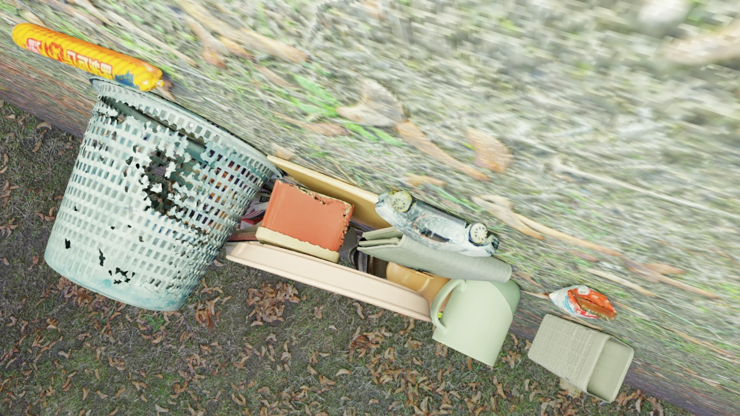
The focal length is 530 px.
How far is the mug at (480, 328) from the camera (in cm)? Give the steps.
Edges: (430, 309), (516, 309)
Real span ≈ 10.8 cm
Apparent span = 516 - 430 = 86 px
Depth = focal length · real span / apparent span = 530 · 10.8 / 86 = 66.6 cm
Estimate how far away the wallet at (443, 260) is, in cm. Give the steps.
Edges: (362, 236), (509, 280)
Real span ≈ 16.0 cm
Apparent span = √((509 - 362)² + (280 - 236)²) = 153 px
Depth = focal length · real span / apparent span = 530 · 16.0 / 153 = 55.4 cm
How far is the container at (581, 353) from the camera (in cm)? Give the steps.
Edges: (535, 337), (625, 375)
Real span ≈ 15.0 cm
Apparent span = √((625 - 535)² + (375 - 337)²) = 98 px
Depth = focal length · real span / apparent span = 530 · 15.0 / 98 = 81.1 cm
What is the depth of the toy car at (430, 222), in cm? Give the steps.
Edges: (376, 202), (494, 252)
Real span ≈ 10.5 cm
Apparent span = √((494 - 376)² + (252 - 202)²) = 128 px
Depth = focal length · real span / apparent span = 530 · 10.5 / 128 = 43.5 cm
